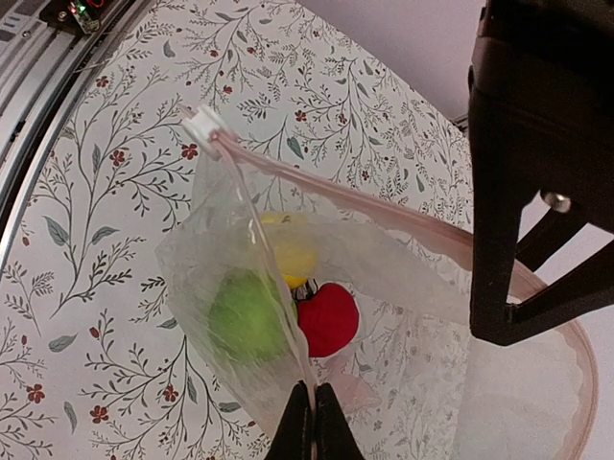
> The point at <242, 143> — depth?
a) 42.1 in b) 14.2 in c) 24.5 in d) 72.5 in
b
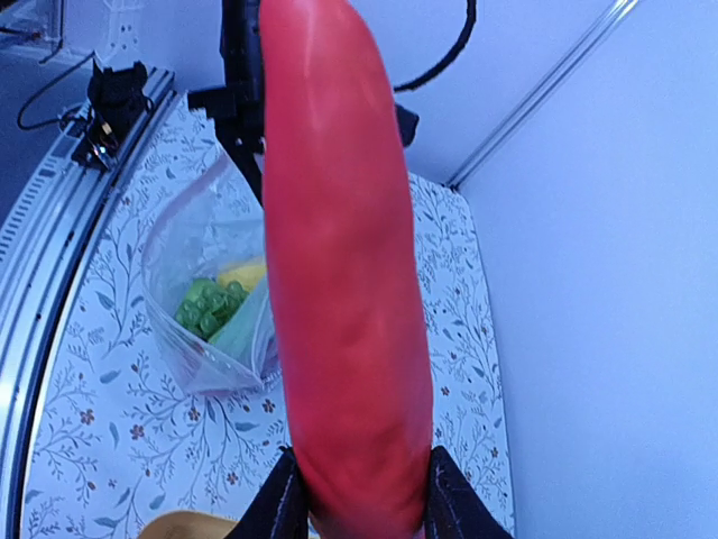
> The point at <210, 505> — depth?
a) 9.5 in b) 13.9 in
b
